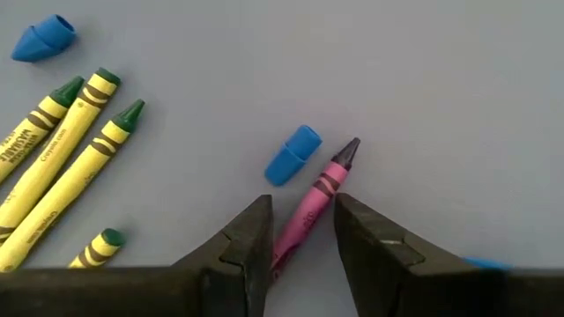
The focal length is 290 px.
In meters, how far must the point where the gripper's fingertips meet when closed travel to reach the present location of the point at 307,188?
0.006

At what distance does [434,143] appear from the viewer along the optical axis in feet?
0.365

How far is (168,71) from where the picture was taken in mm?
118

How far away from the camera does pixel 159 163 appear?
0.373 feet

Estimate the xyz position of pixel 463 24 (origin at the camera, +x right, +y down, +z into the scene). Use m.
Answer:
(0.074, -0.054, 0.116)

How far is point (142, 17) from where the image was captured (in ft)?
0.397

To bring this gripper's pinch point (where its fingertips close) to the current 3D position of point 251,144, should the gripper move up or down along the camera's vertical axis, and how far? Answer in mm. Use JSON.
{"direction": "up", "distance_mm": 23}

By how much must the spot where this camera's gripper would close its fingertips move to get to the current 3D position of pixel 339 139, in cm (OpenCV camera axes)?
(1.2, -2.5, 0.3)

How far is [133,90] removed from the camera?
11.8 cm

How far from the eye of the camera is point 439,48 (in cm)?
11.5

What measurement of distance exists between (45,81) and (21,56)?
0.44 inches

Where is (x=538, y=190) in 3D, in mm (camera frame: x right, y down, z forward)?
(97, 13, 108)

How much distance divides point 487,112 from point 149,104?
0.135 m

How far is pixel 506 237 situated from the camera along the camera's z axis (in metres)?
0.107

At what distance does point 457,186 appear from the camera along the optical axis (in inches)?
4.30

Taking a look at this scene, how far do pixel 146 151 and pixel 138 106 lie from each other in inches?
0.70

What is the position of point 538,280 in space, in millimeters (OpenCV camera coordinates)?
(31, 15, 35)

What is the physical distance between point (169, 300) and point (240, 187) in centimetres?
7.6

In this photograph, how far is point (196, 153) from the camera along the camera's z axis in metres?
0.114

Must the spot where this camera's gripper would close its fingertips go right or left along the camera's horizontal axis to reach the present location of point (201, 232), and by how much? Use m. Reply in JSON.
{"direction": "left", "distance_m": 0.041}

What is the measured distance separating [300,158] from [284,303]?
0.054 m

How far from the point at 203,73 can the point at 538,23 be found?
13.7cm
